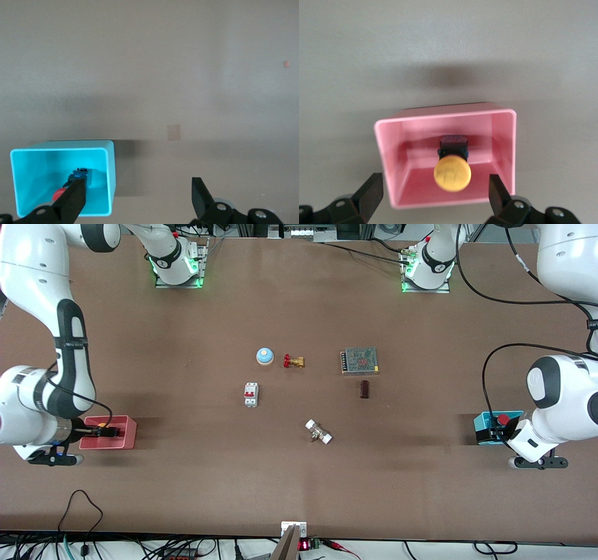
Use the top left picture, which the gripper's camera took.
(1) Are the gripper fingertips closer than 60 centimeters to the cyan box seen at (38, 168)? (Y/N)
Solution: Y
